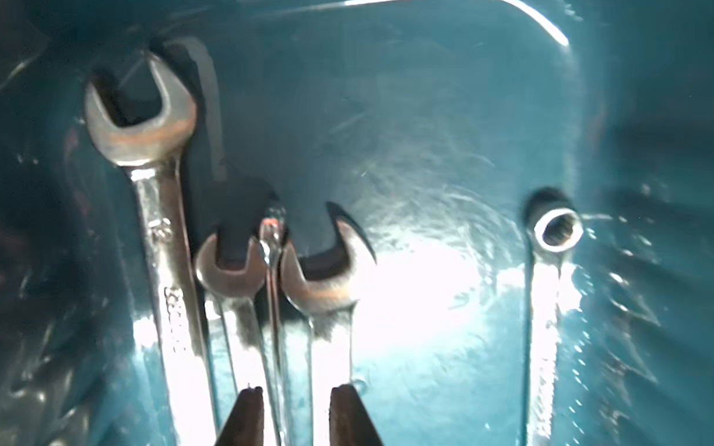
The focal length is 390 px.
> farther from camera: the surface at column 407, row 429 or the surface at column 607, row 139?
the surface at column 407, row 429
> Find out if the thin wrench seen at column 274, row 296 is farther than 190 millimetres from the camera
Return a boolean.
false
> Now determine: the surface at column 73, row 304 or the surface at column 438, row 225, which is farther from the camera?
the surface at column 438, row 225
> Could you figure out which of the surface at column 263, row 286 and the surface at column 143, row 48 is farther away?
the surface at column 263, row 286
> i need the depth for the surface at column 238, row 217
107 millimetres
